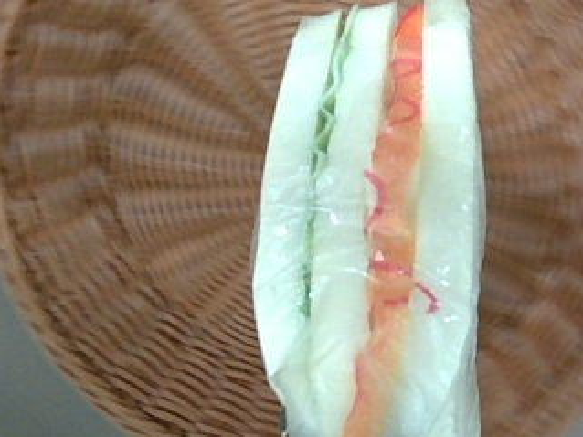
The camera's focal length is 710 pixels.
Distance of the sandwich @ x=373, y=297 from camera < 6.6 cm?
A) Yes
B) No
B) No
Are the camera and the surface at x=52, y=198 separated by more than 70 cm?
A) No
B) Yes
A) No
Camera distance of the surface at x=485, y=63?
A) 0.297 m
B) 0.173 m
A) 0.297 m
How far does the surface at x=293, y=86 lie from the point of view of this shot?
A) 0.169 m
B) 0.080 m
A) 0.169 m
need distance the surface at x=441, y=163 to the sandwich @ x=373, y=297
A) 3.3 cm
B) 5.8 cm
A) 3.3 cm
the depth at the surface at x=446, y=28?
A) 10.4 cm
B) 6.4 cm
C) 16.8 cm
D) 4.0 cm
C) 16.8 cm
